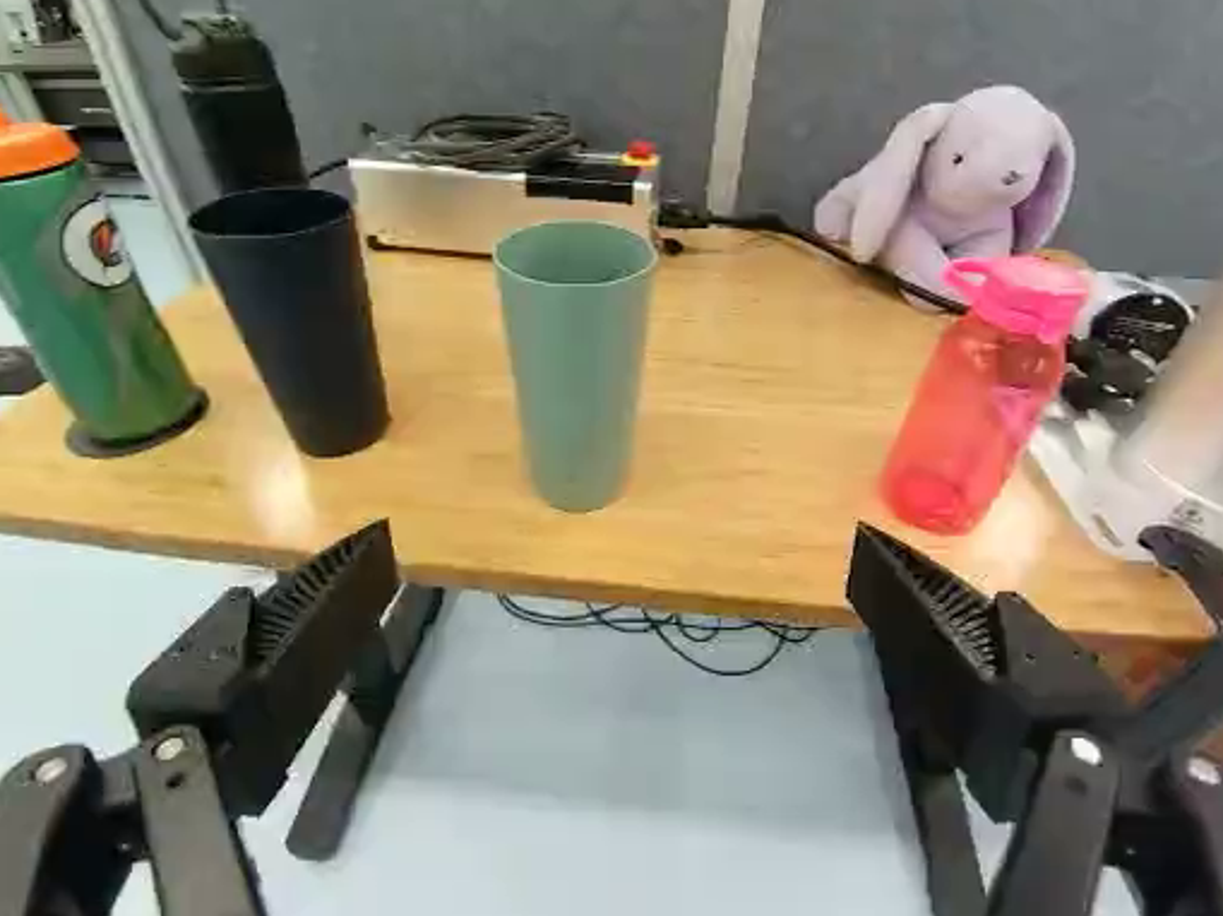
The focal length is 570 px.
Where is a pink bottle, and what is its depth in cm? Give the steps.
Position in the image: (979, 414)
Edge pixels: (938, 535), (1024, 255)
Size in pixels = sqrt((1024 - 938)^2 + (535 - 255)^2) = 293 px
Actual size: about 17.4 cm
Distance = focal length * actual size / size in pixels = 570 * 17.4 / 293 = 33.8 cm
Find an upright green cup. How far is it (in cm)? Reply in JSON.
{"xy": [575, 369], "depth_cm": 30.2}
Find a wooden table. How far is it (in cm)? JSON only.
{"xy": [760, 429], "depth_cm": 44.9}
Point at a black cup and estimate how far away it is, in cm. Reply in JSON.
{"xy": [296, 325], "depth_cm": 34.0}
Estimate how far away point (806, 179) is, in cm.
78.3
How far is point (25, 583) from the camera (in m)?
1.053
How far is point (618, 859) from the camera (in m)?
0.763
